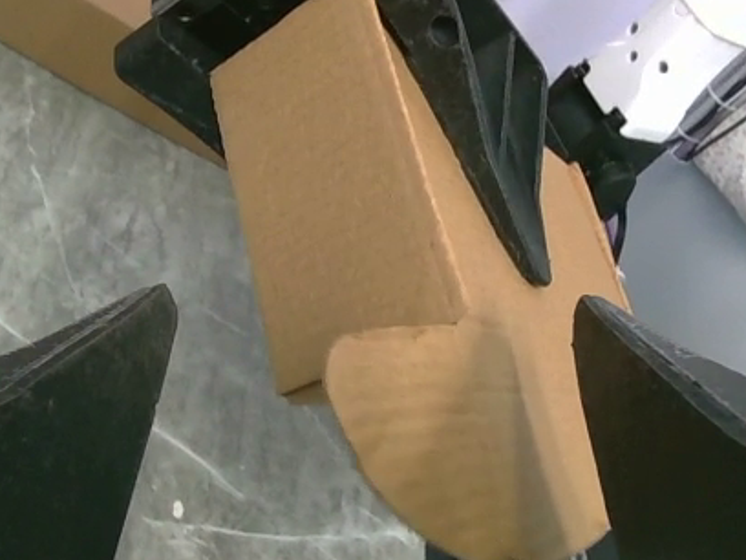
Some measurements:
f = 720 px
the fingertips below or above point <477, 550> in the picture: Above.
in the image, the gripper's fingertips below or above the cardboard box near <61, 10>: Below.
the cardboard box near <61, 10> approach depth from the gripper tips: 29.4 cm.
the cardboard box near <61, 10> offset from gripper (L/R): Left 20.4 cm.
